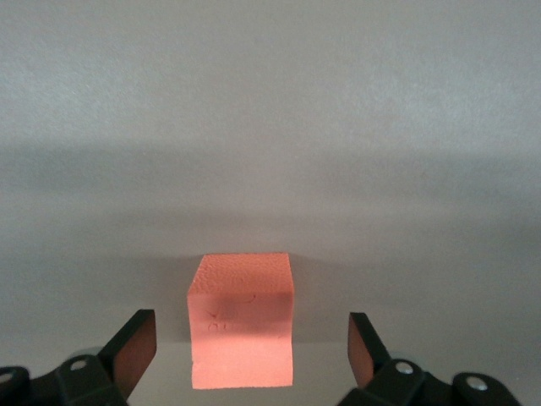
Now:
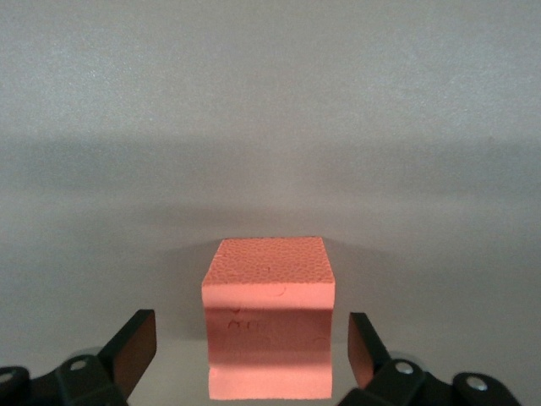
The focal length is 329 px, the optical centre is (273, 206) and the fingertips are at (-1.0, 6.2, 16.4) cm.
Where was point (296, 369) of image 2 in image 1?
[263, 362]
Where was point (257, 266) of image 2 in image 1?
[232, 277]
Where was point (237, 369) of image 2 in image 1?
[215, 363]
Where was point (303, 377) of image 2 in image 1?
[269, 369]
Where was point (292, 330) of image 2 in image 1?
[261, 330]
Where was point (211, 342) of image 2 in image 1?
[194, 341]
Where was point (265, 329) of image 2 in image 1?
[239, 329]
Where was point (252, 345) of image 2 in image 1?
[228, 343]
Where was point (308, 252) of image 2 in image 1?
[275, 266]
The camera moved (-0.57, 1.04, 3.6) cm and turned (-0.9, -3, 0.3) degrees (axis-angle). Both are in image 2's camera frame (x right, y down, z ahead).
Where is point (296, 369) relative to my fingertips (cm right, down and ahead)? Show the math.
Same point in image 1: (263, 362)
Lens distortion: small
With the camera's turn undone = (263, 362) rotated by (0.9, 3, -0.3) degrees = (281, 356)
Disparity in x = 281 - 296 = -15 px
Pixels from centre = 281 - 273 = 8 px
Depth = (focal length * move right - pixels from centre * move ahead) / disparity = (329 * (-0.57) - 8 * 3.6) / (-15) = (-187.53 - 28.8) / (-15) = -216.33 / (-15) = 14.4 cm
Right of the camera = (x - centre x) * depth / focal length = (296 - 273) * 14.4 / 329 = 1.0 cm
Down from the camera = (y - centre y) * depth / focal length = (369 - 206) * 14.4 / 329 = 7.1 cm
Offset = (right, down, depth) - fingertips = (1.0, 7.1, 14.4) - (-1.0, 6.2, 16.4) = (2.0, 0.9, -2.0) cm
Would closing now pinch that exact spot? maybe
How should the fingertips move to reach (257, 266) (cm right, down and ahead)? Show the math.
Same point in image 1: (232, 277)
Lens distortion: small
With the camera's turn undone = (232, 277) rotated by (0.9, 3, -0.3) degrees = (250, 271)
Disparity in x = 250 - 257 = -7 px, too small to triangulate
Depth by eye ≈ 15.9 cm
Right of the camera = (x - centre x) * depth / focal length = (257 - 273) * 15.9 / 329 = -0.8 cm
Down from the camera = (y - centre y) * depth / focal length = (266 - 206) * 15.9 / 329 = 2.9 cm
Offset = (right, down, depth) - fingertips = (-0.8, 2.9, 15.9) - (-1.0, 6.2, 16.4) = (0.2, -3.3, -0.5) cm
Would closing now pinch that exact spot? no
